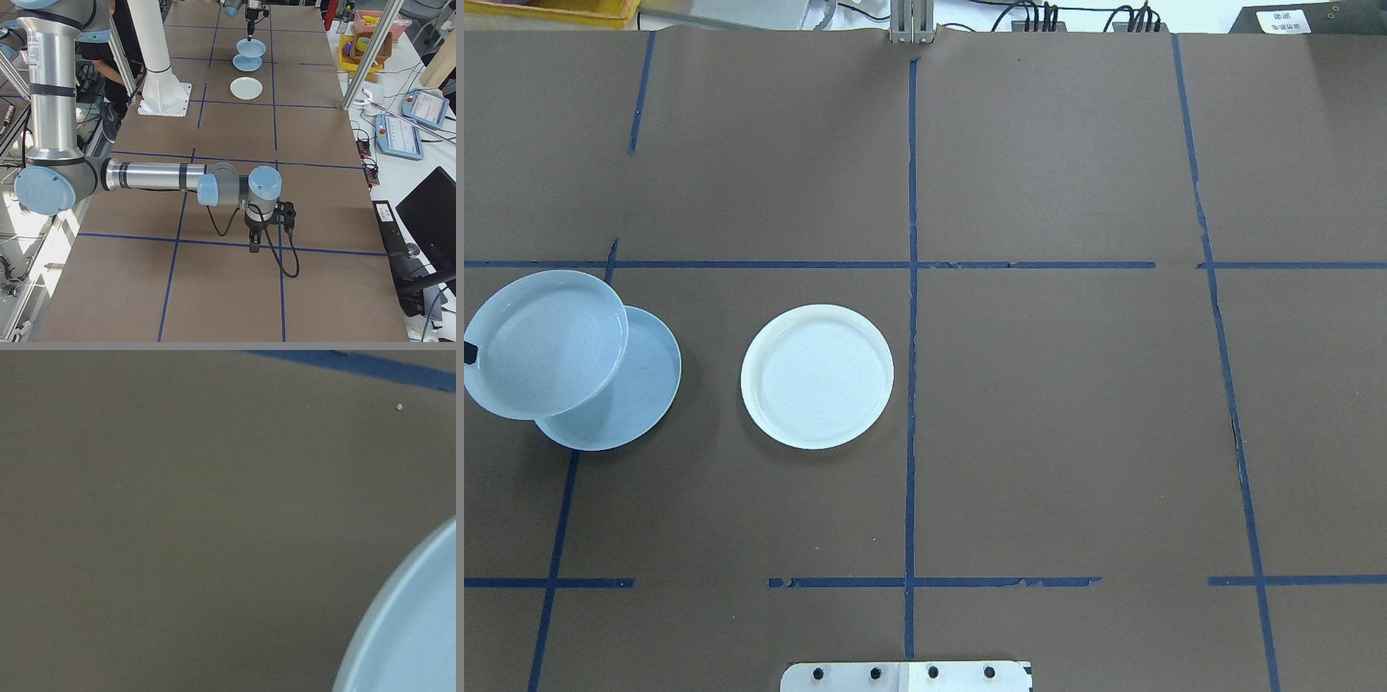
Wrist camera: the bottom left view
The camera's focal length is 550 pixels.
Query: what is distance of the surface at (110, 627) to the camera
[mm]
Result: 225 mm
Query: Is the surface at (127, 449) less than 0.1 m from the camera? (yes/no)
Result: no
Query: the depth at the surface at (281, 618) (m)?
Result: 0.241 m
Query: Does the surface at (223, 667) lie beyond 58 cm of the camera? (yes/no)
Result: no
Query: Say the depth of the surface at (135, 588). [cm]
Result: 22.6 cm
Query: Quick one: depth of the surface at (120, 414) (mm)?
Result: 221 mm
